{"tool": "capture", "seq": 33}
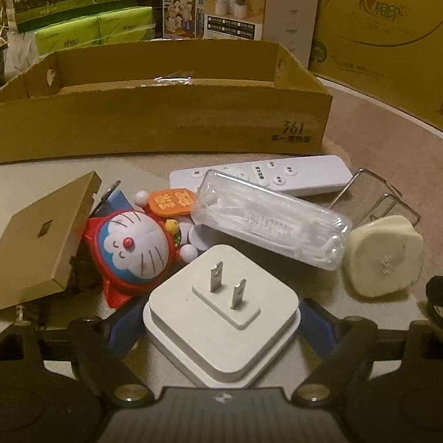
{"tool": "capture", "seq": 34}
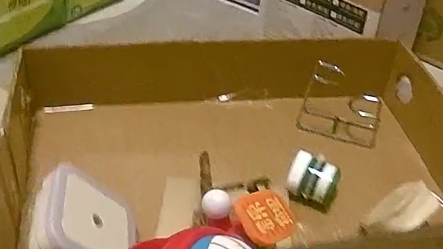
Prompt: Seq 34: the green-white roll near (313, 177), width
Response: 0.038 meters

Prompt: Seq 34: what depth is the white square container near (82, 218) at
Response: 0.278 meters

